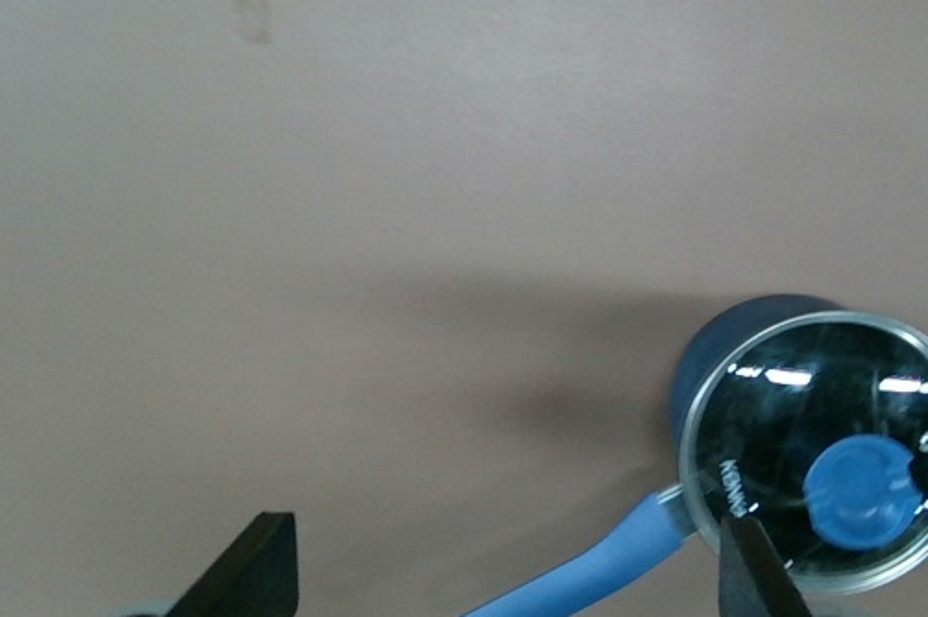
### How far should the end effector advance along its axis to be level with the blue handle at pixel (647,536)?
25.1 cm

### Would the gripper have to move left or right to meet the blue handle at pixel (647,536)?
right

### From the gripper's perspective, how far above or below its aim is the blue handle at pixel (647,536)?
down by 12.5 cm

### Distance from the end of the fingers to the blue knob at pixel (866,499), please.
27.4 cm

